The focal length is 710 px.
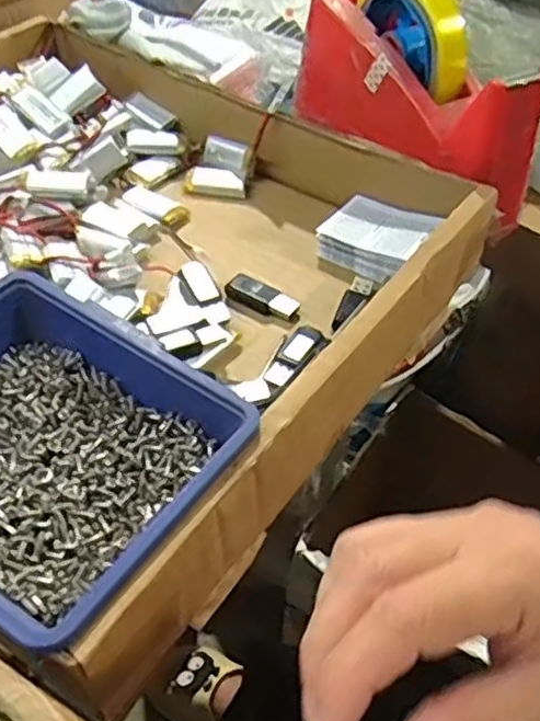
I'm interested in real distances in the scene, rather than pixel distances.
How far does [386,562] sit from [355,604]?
0.049 feet

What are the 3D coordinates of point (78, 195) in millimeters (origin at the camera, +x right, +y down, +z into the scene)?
(-118, -101, 444)

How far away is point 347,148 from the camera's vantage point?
1.513 ft

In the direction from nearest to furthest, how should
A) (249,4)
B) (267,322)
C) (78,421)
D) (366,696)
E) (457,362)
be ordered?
(366,696)
(78,421)
(267,322)
(457,362)
(249,4)

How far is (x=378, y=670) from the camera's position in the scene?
0.185 m

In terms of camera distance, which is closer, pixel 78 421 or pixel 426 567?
pixel 426 567

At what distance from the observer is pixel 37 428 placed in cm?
31.1

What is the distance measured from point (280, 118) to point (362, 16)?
0.282 feet

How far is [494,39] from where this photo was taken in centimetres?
125.6

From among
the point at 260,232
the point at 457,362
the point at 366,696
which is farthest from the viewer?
the point at 457,362

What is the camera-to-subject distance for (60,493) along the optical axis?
0.289m

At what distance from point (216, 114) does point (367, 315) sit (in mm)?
242

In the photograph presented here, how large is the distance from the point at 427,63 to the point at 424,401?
484 millimetres

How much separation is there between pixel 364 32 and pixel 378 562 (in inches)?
15.19

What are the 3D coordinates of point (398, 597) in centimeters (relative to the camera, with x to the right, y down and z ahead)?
(3.6, 6.6, 19.4)

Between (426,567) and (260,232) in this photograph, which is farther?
(260,232)

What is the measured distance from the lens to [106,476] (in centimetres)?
29.6

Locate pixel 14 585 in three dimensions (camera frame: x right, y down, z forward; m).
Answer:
(-0.090, 0.080, 0.250)

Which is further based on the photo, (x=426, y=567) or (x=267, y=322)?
(x=267, y=322)

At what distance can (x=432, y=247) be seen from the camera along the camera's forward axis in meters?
0.381

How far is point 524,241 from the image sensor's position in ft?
2.097

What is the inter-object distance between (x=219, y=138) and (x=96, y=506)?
314mm

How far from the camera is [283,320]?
40.4 centimetres
